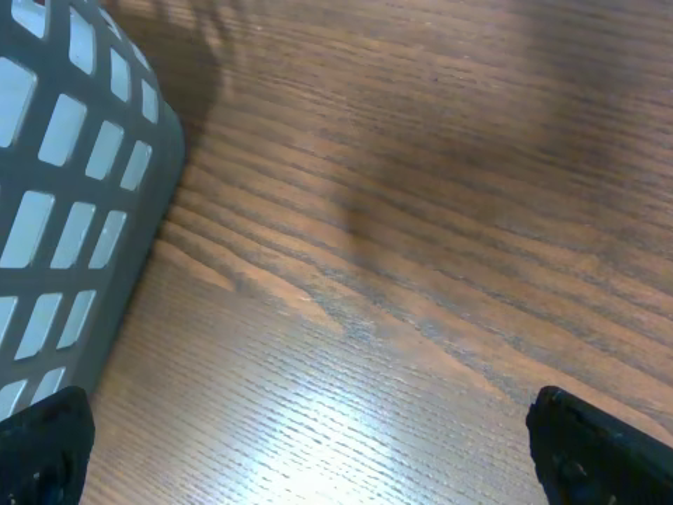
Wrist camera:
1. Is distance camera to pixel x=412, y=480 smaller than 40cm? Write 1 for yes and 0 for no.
1
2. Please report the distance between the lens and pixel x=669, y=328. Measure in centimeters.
~19.2cm.
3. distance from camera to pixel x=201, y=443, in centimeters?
~21.7cm.
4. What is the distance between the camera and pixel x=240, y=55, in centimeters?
~23.3cm.
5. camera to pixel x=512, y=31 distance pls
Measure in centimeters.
~21.3cm.
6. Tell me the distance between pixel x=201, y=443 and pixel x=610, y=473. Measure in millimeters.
~193mm.
